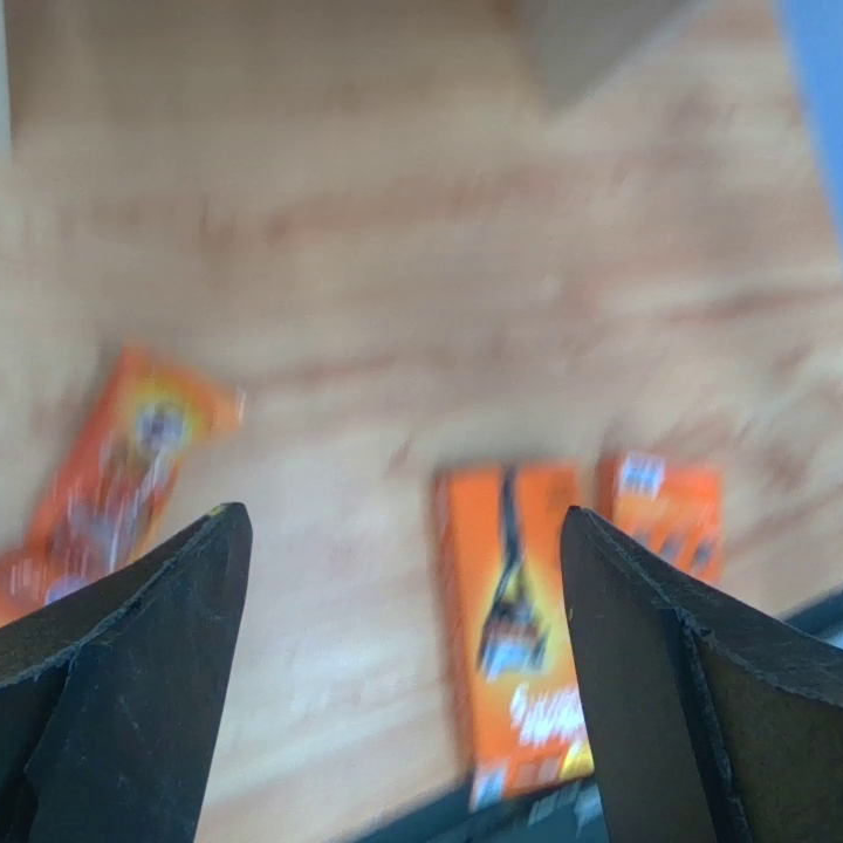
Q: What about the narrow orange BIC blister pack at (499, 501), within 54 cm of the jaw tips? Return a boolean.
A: True
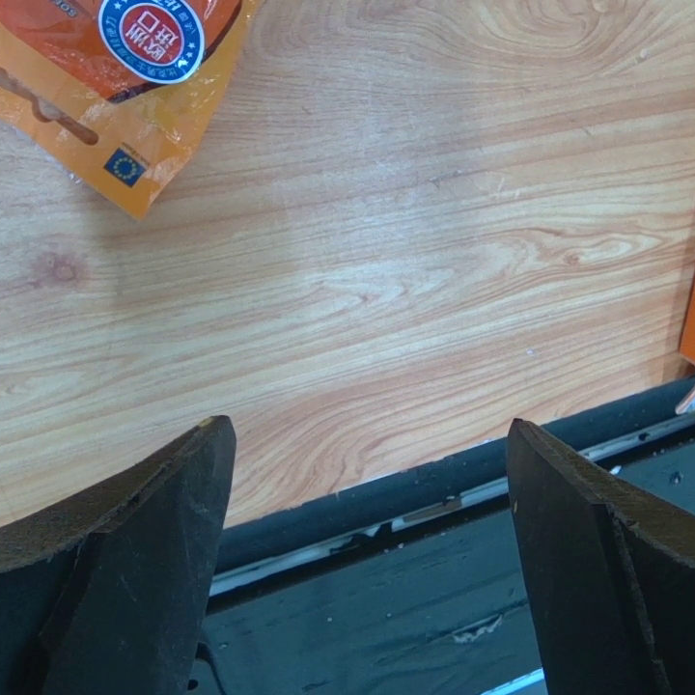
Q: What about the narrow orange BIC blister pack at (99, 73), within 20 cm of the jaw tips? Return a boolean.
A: True
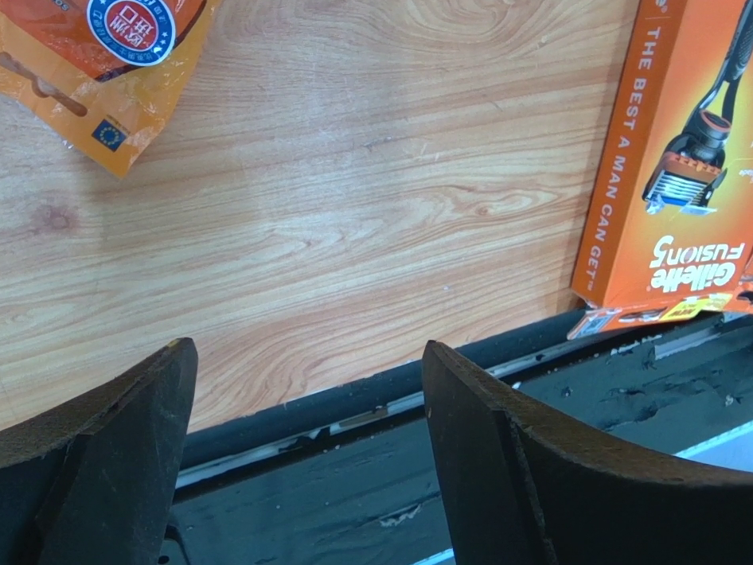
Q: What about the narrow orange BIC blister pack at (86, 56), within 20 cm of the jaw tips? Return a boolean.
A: True
